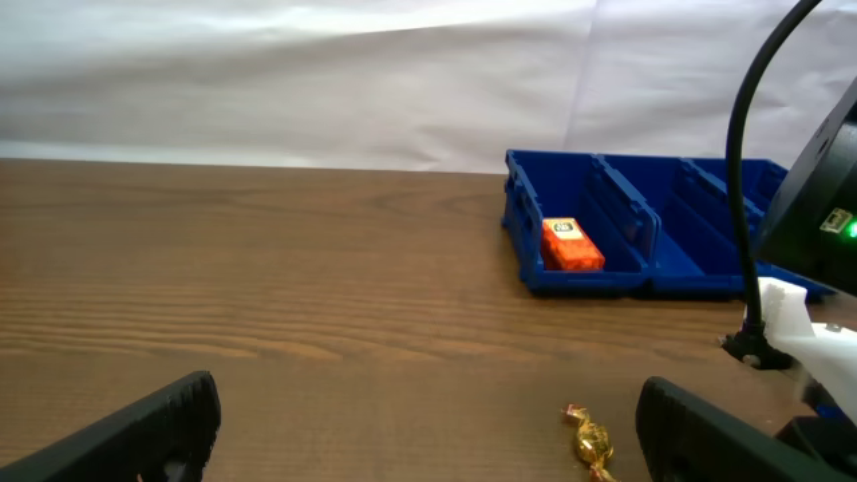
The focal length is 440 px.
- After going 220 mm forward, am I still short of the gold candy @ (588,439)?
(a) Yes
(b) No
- b
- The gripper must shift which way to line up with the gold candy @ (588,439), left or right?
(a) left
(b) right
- b
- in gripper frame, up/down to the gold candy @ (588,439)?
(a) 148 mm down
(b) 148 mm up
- a
